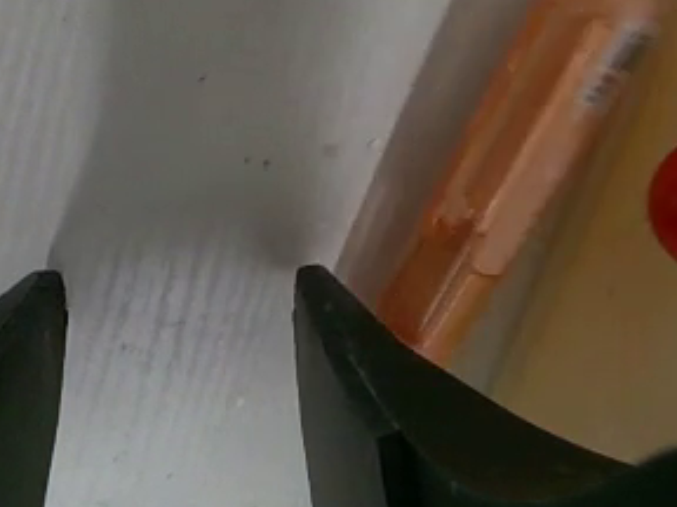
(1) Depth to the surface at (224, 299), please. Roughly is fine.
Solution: 16 cm from the camera.
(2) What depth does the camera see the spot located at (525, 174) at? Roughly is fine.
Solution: 14 cm, roughly.
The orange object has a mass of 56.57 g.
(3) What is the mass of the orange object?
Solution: The orange object has a mass of 56.57 g.
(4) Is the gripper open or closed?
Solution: It is open.
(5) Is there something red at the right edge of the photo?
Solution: Yes, part of a round red thing shows at the right edge.
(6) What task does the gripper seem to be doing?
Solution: It may be reaching in to handle the orange object, but the exact task isn't clear.
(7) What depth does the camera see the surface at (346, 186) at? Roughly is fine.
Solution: Looks like 15 cm.
